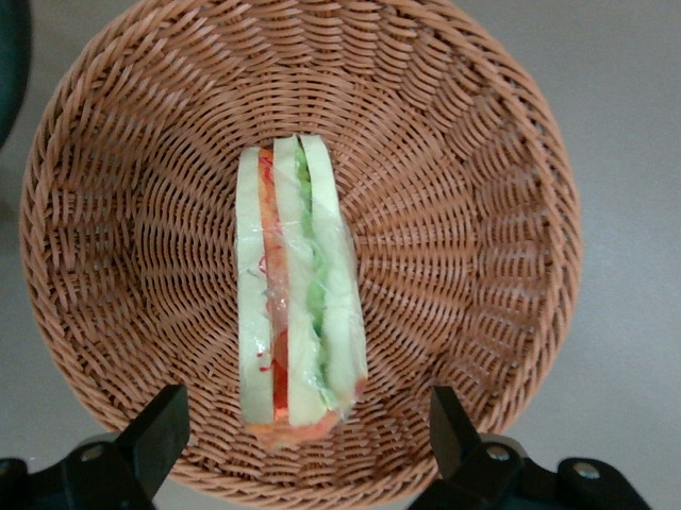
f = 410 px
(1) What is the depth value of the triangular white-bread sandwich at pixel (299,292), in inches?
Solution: About 6.6 in
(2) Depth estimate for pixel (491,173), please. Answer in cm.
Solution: About 22.3 cm
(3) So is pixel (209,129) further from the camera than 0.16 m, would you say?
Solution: Yes
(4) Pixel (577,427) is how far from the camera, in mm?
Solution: About 276 mm
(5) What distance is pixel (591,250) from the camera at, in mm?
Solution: About 255 mm
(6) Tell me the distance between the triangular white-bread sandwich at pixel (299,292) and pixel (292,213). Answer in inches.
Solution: About 1.7 in
